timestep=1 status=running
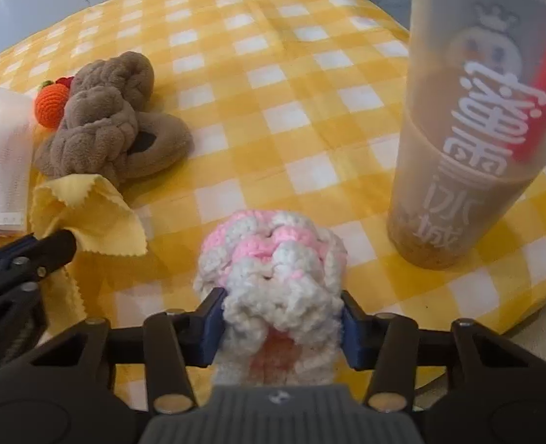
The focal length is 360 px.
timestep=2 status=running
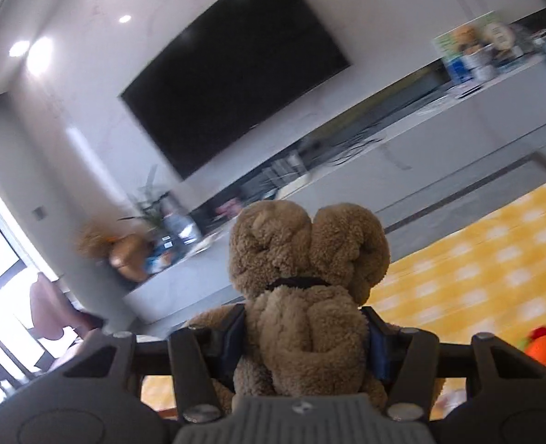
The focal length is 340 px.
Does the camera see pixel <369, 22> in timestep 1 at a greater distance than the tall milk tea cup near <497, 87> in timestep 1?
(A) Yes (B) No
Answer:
A
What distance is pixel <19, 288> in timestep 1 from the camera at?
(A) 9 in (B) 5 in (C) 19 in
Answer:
B
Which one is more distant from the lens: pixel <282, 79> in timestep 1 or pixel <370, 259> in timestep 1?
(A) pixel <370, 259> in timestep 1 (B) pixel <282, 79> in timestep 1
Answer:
B
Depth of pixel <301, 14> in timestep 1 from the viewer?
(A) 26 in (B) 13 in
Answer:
B
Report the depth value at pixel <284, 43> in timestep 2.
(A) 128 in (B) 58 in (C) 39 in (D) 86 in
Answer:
B
